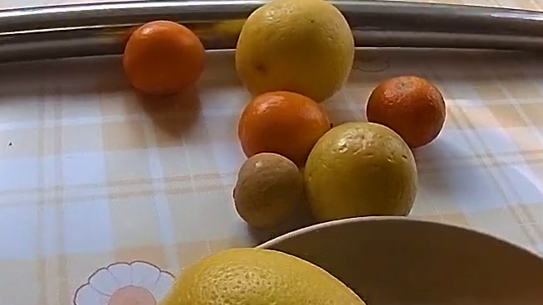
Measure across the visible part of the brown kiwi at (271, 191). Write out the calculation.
Physical span ≈ 2.8 cm
Edges: (232, 198), (304, 186)
Apparent span = √((304 − 232)² + (198 − 186)²) = 73 px
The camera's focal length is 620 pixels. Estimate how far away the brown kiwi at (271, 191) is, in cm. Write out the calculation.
Depth = focal length × physical span ÷ apparent span = 620 × 2.8 ÷ 73 = 23.8 cm
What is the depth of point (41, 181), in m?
0.254
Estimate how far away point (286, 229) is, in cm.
24.8
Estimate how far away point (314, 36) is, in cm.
27.7
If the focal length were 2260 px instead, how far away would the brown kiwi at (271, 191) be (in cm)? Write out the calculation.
Depth = focal length × physical span ÷ apparent span = 2260 × 2.8 ÷ 73 = 86.7 cm
